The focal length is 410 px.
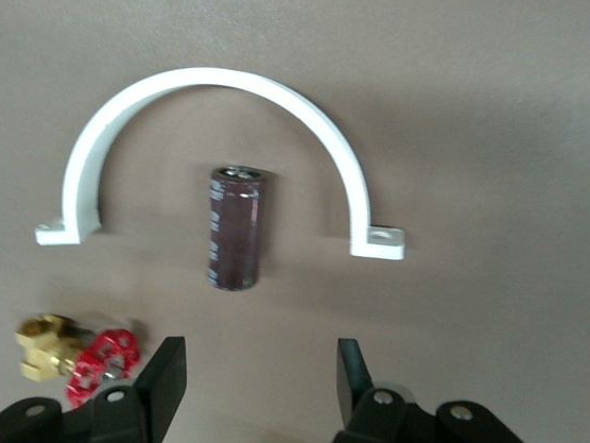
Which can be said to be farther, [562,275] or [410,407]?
[562,275]

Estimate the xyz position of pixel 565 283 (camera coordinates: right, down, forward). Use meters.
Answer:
(0.151, 0.034, 0.232)

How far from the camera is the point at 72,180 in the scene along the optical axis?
20.8 cm

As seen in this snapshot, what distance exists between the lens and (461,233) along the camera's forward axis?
0.744 feet

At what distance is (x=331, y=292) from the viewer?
0.25 m

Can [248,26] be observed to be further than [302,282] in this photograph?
No

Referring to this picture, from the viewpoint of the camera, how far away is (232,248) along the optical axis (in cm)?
21.3

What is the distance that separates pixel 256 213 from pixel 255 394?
137mm

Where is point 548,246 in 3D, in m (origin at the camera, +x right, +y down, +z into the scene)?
(0.138, 0.014, 0.225)

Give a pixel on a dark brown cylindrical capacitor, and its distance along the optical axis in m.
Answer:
(236, 226), 0.210 m

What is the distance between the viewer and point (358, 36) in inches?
7.77

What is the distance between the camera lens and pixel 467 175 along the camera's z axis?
216mm

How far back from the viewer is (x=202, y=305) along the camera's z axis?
257mm

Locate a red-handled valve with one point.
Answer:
(74, 350)

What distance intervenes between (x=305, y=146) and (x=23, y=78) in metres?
0.16

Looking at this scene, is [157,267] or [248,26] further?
[157,267]

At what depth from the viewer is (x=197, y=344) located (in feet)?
0.88

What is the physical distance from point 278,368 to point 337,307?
0.06 m

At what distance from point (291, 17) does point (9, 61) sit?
153 mm

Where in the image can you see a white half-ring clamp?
[220,80]
